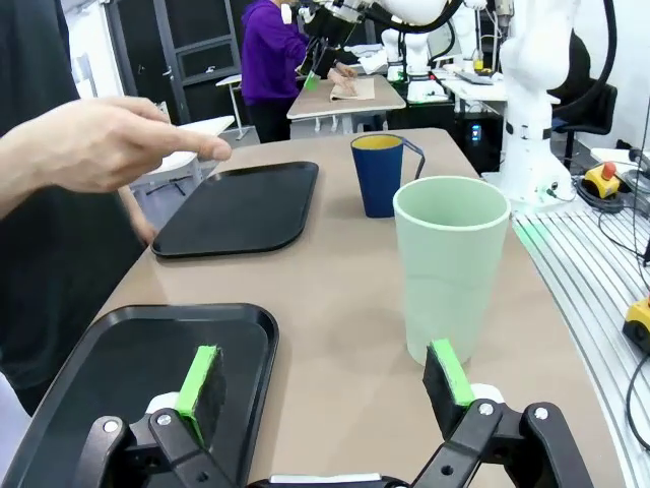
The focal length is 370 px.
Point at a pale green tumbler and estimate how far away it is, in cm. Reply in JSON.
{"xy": [451, 265], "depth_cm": 24.3}
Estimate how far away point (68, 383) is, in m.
0.34
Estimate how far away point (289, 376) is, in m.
0.34
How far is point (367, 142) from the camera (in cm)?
54.2
